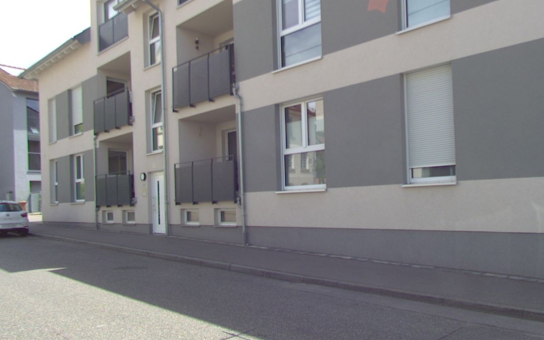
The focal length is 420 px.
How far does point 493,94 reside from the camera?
271 inches

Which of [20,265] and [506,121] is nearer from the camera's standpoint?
[506,121]

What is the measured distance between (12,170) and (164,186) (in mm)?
24043

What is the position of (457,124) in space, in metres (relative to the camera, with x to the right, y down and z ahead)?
(3.32, -0.80, 7.46)

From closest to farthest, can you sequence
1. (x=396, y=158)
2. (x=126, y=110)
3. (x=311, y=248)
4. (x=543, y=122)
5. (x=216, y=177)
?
(x=543, y=122)
(x=396, y=158)
(x=311, y=248)
(x=216, y=177)
(x=126, y=110)

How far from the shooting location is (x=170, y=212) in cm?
1366

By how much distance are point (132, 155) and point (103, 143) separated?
1332 mm

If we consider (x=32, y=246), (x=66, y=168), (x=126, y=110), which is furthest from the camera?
(x=66, y=168)

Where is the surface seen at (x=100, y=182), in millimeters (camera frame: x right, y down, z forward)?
(-6899, 482, 17344)

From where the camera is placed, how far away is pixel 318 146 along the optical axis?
9.72 m

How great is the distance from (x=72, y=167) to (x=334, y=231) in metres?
14.8

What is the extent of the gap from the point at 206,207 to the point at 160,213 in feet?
9.17

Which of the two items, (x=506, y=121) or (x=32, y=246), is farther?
(x=32, y=246)

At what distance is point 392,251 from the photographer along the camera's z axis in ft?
26.7

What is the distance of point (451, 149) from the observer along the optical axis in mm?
7549

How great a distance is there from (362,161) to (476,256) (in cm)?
282

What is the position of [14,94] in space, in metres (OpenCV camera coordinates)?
(-18.90, -5.35, 32.24)

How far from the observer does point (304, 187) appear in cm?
997

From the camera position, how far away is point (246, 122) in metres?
11.2

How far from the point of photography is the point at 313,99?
9.91 meters

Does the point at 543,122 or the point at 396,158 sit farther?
the point at 396,158

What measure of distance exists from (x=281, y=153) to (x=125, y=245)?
5738 mm

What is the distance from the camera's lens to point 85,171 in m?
18.3
